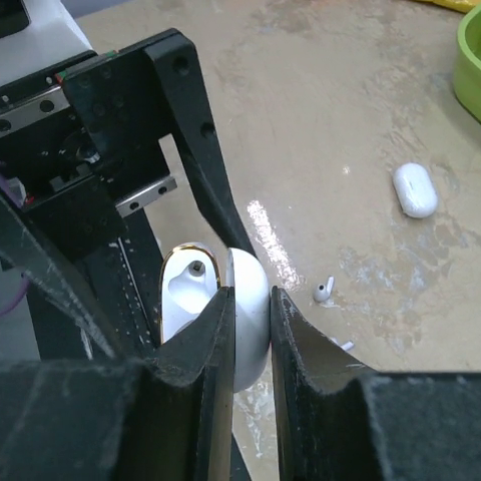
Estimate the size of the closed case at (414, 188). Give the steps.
Real size ≈ 6.6 cm
Edges: (406, 164), (424, 218)
Size in pixels = √((424 - 406)² + (218 - 164)²) = 57 px
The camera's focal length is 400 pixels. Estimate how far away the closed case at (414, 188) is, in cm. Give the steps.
Depth = focal length × real size / size in pixels = 400 × 6.6 / 57 = 46.3 cm
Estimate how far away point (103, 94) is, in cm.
17.8
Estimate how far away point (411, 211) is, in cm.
43.4
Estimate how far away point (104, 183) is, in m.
0.223
